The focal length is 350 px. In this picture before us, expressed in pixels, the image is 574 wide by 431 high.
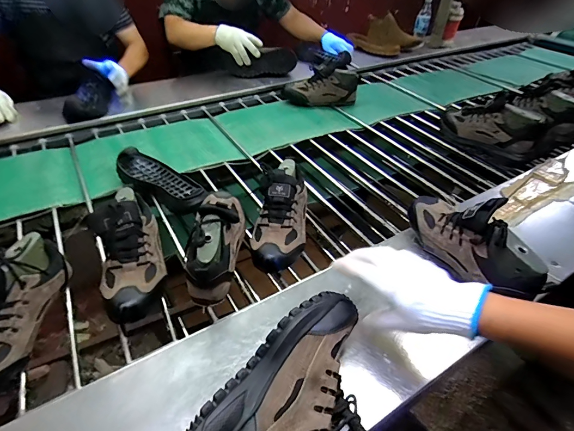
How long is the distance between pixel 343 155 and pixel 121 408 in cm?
85.2

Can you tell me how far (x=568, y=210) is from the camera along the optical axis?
0.806 m

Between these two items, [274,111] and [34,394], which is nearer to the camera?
[34,394]

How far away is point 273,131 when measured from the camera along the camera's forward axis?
1063 millimetres

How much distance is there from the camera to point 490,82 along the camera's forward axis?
5.080ft

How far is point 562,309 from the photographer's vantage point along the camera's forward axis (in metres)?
0.399

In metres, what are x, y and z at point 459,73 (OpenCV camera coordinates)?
(0.778, -0.642, 1.597)

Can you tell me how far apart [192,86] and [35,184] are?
72.4cm

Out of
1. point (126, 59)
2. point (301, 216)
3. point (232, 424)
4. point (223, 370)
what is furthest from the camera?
point (126, 59)

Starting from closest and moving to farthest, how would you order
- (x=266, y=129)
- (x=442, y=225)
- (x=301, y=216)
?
1. (x=442, y=225)
2. (x=301, y=216)
3. (x=266, y=129)

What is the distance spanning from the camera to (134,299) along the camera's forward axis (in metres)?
0.527

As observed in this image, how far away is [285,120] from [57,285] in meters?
0.784

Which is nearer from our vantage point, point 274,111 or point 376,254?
point 376,254

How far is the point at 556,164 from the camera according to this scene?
0.913m

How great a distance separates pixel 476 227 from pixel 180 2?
135.0 cm

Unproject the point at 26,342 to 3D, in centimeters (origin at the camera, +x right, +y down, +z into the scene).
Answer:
(-37.5, 18.2, 49.9)

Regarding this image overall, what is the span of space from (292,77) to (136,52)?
615 mm

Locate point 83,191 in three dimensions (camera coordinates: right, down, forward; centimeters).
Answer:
(-47.8, -5.6, 81.2)

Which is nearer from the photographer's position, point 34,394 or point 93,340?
point 34,394

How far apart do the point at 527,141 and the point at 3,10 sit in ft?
5.276

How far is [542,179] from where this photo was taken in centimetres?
86.5

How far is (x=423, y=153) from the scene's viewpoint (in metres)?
1.039

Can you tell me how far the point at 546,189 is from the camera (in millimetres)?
843
